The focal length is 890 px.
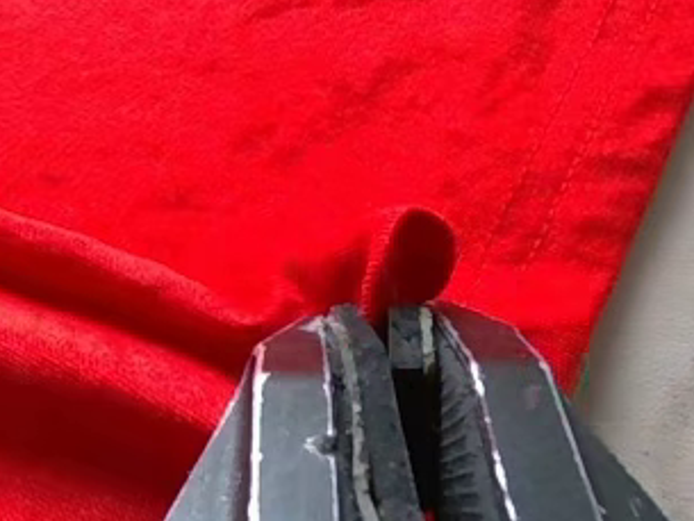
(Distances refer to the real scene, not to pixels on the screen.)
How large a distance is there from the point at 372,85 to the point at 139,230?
44 mm

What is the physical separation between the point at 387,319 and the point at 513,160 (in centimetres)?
4.2

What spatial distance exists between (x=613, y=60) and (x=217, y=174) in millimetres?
66

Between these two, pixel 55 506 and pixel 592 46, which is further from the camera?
pixel 592 46

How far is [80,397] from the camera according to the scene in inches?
4.36

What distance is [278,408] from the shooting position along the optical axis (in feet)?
0.242

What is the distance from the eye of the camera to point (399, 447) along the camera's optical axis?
0.236 feet

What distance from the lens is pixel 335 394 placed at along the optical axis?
3.00 inches

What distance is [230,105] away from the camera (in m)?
0.146

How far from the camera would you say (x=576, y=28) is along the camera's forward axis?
15.1cm

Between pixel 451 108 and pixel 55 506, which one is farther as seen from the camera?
pixel 451 108

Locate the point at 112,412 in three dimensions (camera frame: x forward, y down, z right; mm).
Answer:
(110, 19, -29)

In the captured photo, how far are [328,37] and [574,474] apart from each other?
10.0 centimetres

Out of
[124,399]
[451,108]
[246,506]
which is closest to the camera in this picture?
[246,506]

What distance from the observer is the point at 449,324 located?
0.090 meters

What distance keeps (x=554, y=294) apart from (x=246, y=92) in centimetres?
6.0

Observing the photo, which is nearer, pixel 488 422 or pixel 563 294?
pixel 488 422

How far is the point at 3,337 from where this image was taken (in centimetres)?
11.5

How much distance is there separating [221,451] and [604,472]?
0.098 ft

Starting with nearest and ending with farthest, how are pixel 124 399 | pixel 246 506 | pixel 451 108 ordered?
pixel 246 506 → pixel 124 399 → pixel 451 108

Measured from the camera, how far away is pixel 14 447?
0.114 meters

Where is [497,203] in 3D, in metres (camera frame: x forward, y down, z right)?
(0.131, -0.008, 0.021)

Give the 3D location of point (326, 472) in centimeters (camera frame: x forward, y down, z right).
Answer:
(6.8, 1.6, -0.2)
